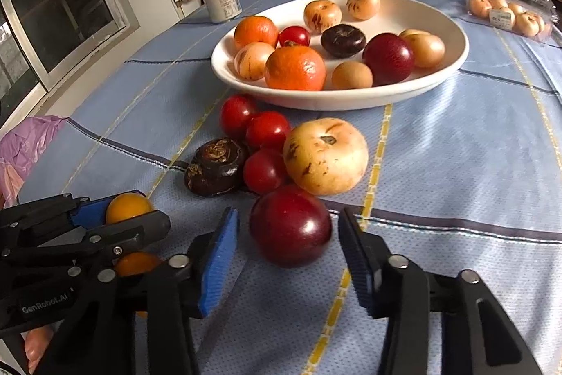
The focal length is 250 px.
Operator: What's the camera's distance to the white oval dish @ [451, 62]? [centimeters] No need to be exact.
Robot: That's 15 centimeters.
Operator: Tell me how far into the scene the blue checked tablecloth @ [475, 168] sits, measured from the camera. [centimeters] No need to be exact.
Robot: I'd estimate 13 centimeters.
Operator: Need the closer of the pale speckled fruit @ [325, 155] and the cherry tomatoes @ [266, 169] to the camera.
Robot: Should be the pale speckled fruit.
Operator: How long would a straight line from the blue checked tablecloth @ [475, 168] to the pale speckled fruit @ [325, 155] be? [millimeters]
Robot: 105 millimeters
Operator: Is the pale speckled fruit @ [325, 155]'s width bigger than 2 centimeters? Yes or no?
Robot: Yes.
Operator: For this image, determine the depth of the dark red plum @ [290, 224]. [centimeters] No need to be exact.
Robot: 10 centimeters or so.
